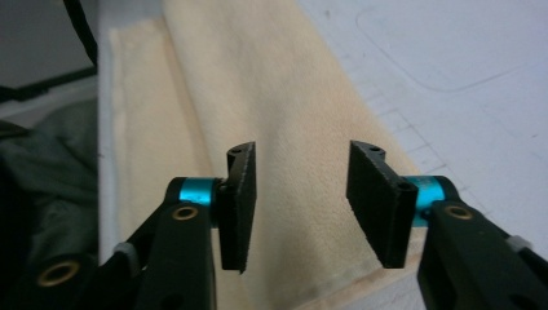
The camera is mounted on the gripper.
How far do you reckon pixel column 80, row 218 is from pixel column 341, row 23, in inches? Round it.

approx. 14 in

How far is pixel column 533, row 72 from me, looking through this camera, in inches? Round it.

approx. 9 in

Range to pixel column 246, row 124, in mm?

approx. 225 mm

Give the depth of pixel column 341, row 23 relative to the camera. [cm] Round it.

approx. 30 cm

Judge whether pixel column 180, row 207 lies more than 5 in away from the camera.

nope

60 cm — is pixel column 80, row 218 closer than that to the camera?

yep

